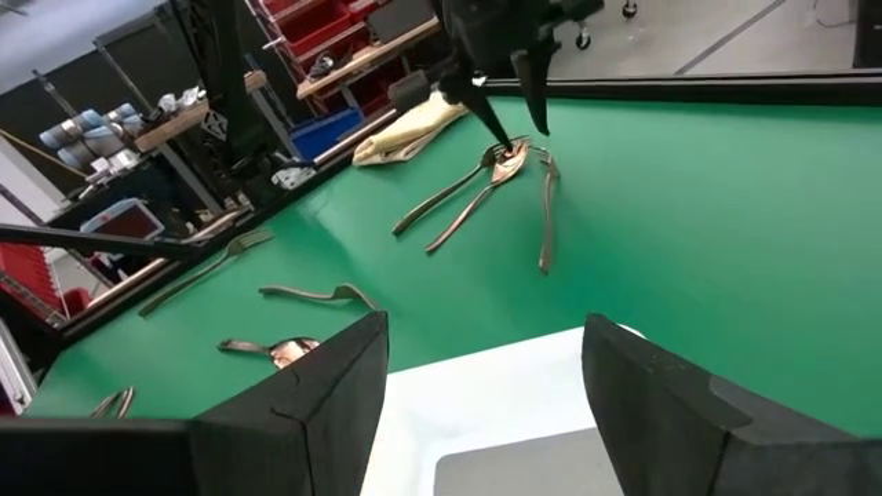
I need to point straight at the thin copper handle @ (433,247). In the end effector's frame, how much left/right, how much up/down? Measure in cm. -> left by 2.0 cm; down by 8.3 cm
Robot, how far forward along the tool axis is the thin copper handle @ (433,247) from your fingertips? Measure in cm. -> 28.3 cm
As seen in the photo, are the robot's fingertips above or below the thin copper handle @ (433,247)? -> below
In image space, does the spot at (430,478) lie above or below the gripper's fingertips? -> below
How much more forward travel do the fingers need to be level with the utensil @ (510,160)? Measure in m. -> 0.361 m
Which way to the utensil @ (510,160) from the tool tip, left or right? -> right
